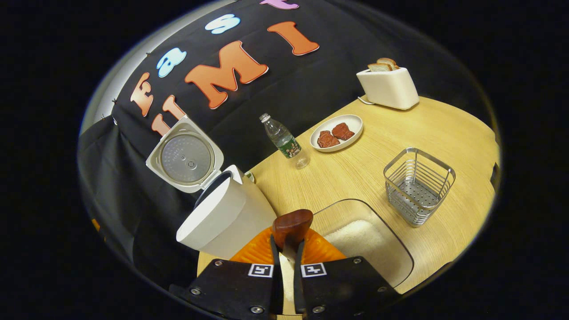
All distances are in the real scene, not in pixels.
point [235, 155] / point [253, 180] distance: 27cm
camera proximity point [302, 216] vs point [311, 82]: point [302, 216]
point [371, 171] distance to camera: 28cm
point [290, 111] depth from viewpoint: 68cm
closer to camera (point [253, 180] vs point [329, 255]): point [329, 255]
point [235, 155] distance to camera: 78cm
